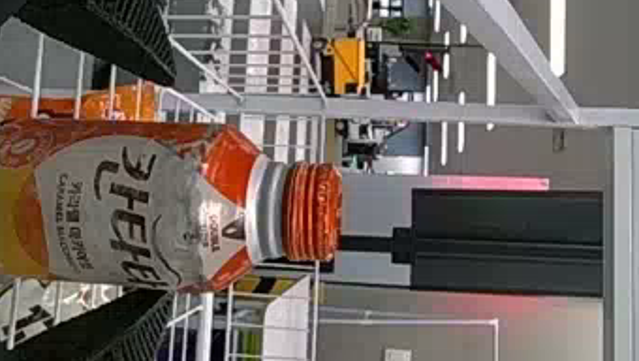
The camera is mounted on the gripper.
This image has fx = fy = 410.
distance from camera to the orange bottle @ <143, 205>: 0.4 feet
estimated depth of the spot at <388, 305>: 6.3 feet
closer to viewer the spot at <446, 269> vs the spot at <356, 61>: The spot at <446, 269>
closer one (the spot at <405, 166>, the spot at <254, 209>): The spot at <254, 209>
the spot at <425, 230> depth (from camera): 4.3 feet
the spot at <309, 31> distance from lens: 17.8 feet
